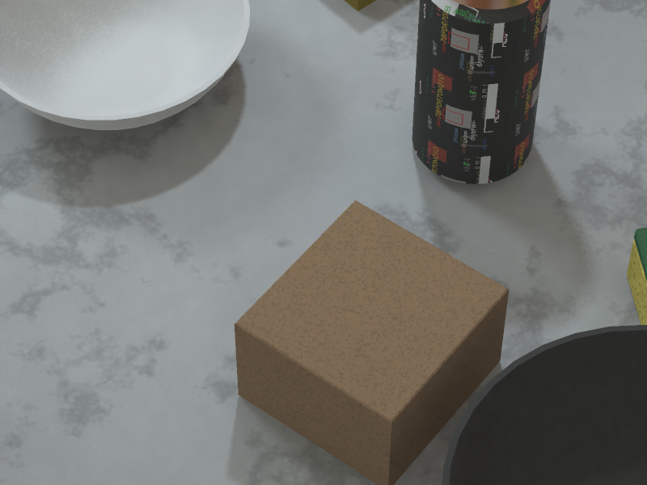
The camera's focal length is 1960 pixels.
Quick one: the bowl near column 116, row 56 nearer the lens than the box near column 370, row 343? No.
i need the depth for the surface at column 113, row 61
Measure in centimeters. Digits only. 108.9
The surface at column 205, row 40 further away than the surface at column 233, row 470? Yes.
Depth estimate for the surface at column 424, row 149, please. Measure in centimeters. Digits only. 103.1
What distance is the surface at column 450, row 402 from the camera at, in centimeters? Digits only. 93.3
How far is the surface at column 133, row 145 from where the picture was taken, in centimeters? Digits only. 105.5
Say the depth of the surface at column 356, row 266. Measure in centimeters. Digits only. 92.9
